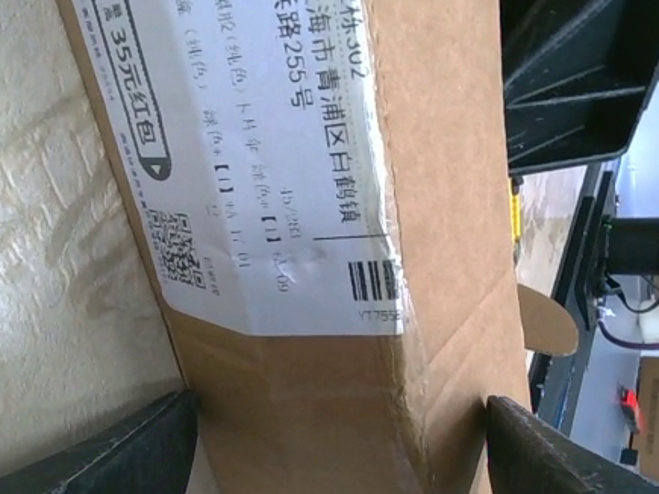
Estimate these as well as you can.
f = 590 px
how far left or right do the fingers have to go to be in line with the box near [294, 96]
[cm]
left 0.4 centimeters
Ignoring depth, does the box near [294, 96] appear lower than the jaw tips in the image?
no
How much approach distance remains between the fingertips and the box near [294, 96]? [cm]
1.0 centimeters
